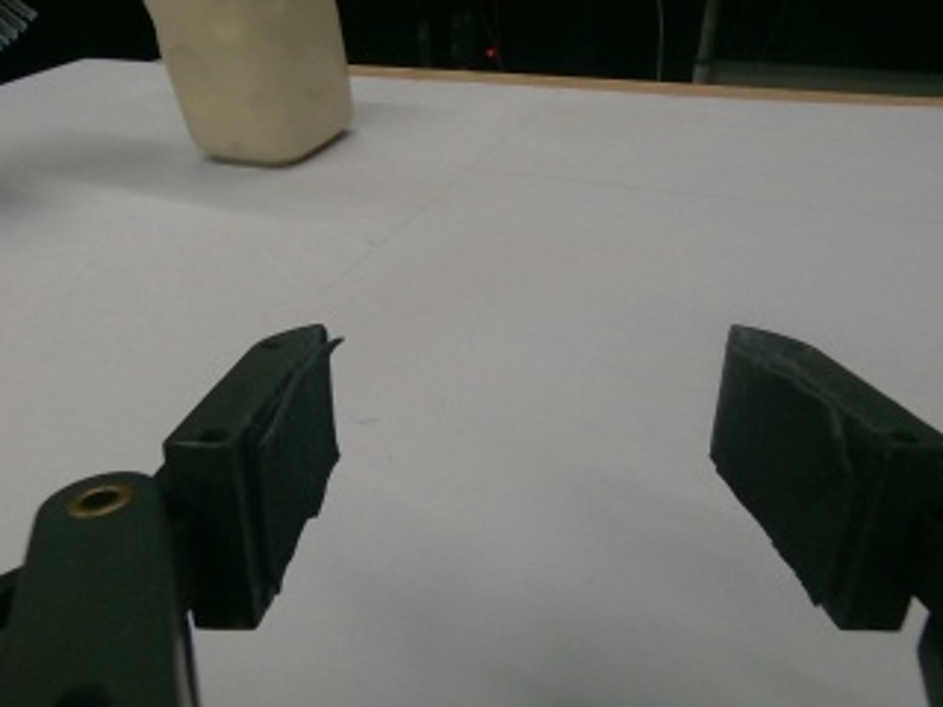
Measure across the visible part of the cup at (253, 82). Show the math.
Physical span ≈ 9.7 cm
Edges: (172, 82), (349, 82)
Span in the image = 349 − 172 = 177 px
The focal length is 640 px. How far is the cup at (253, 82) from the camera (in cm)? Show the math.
Distance from the camera = focal length × physical span / span in the image = 640 × 9.7 / 177 = 35.1 cm
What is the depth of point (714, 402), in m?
0.19
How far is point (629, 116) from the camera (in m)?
0.39
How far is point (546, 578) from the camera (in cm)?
15.0
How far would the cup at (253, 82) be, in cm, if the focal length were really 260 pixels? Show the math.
Distance from the camera = focal length × physical span / span in the image = 260 × 9.7 / 177 = 14.2 cm
